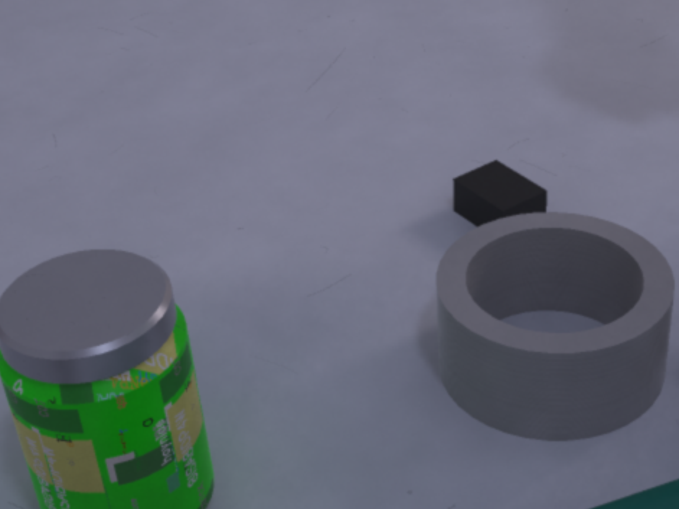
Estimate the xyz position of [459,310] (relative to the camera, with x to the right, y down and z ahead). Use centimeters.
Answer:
(5.0, 2.4, 51.7)

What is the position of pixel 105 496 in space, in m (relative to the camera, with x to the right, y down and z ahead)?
(-0.086, 0.089, 0.457)

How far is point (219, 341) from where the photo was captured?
0.589 metres

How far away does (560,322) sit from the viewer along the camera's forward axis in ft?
1.909

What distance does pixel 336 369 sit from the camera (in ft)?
1.856

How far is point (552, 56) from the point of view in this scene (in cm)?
80.4

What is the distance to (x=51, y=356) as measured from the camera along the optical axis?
42.3 cm

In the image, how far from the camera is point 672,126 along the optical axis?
72.2 centimetres

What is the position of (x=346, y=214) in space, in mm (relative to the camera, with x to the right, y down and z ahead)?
(4, -22, 670)

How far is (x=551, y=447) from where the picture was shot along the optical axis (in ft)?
1.690

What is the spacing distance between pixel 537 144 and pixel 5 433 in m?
0.342

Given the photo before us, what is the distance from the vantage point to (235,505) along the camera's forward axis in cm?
50.2

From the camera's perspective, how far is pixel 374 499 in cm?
49.9
